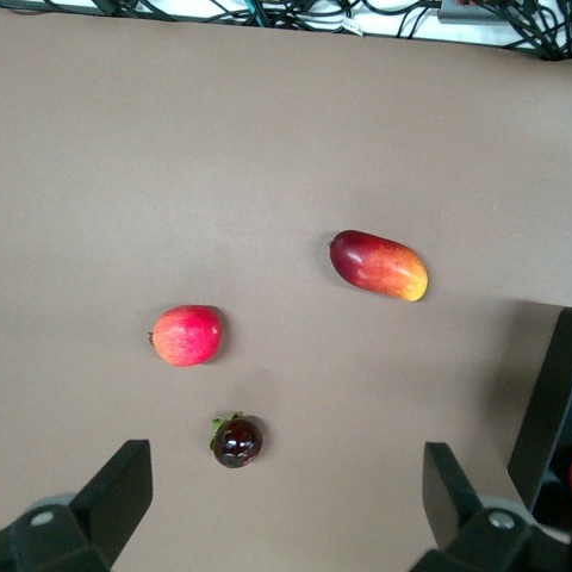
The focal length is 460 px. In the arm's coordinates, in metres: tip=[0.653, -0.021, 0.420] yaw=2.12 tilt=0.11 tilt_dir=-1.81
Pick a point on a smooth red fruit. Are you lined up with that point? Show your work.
Smooth red fruit: pixel (186, 334)
Going straight down, the gripper lands at: (335, 337)
Error right in the picture ~ -0.168 m
Error up in the picture ~ 0.013 m
Picture right, in the arm's axes = (cos(yaw), sin(yaw)) = (cos(2.12), sin(2.12)) = (-0.522, 0.853)
Picture up, in the arm's axes = (-sin(yaw), cos(yaw)) = (-0.853, -0.522)
Move = error right * picture right + error up * picture up = -0.168 * (-0.522, 0.853) + 0.013 * (-0.853, -0.522) = (0.077, -0.150) m
New position = tip + move = (0.653, -0.021) + (0.077, -0.150) = (0.730, -0.171) m
Length of the move = sqrt(0.077**2 + (-0.150)**2) = 0.169 m
Lined up (within 0.02 m)? 0.169 >= 0.02, so no
